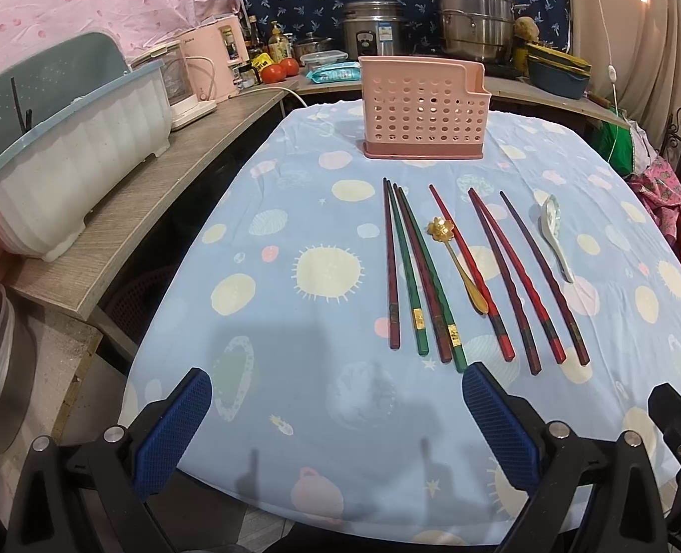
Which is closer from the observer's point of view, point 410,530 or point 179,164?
point 410,530

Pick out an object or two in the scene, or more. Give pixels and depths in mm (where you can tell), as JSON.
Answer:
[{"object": "white-and-teal dish bin", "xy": [69, 163]}, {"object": "pink perforated utensil holder", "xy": [425, 107], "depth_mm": 354}, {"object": "gold flower-headed spoon", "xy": [456, 258], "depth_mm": 280}, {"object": "wooden counter", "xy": [134, 213], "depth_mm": 328}, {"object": "white ceramic spoon", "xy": [551, 231], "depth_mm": 280}]

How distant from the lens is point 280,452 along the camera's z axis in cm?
17.7

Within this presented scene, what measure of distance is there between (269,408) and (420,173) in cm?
33.3

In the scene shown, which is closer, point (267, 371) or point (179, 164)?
point (267, 371)

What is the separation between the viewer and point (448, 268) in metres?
0.272

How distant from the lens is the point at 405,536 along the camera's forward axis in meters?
0.134

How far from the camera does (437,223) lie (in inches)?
11.73

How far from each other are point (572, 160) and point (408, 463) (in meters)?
0.554

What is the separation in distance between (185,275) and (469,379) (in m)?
0.298

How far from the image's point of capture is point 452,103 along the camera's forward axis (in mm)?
347

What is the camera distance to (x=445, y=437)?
0.173 meters

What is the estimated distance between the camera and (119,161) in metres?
0.363

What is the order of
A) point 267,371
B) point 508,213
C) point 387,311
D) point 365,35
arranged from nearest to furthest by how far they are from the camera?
point 267,371 < point 387,311 < point 508,213 < point 365,35

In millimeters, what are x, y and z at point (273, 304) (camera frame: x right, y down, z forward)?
(-58, 25, 264)

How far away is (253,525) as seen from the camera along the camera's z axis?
58.4cm

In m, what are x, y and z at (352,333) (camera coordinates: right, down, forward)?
(0.010, 0.045, 0.238)

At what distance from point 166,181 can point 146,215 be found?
0.276ft
